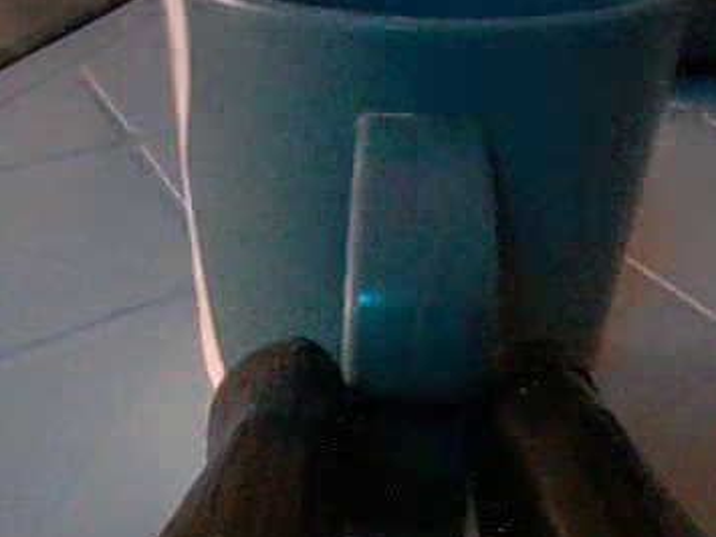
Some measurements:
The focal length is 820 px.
* **the surface at 355,372 ↔ the surface at 279,138 distance (m):** 0.03
* **estimated depth of the surface at 537,168 (m):** 0.10
* **the surface at 269,366 range from camera (m):** 0.09
* **point-to-point distance the surface at 549,354–the surface at 269,366 (m):** 0.03
* **closer to viewer the surface at 279,138 vs the surface at 509,441:** surface at 509,441
* **distance from camera to the surface at 355,372 (m):** 0.08
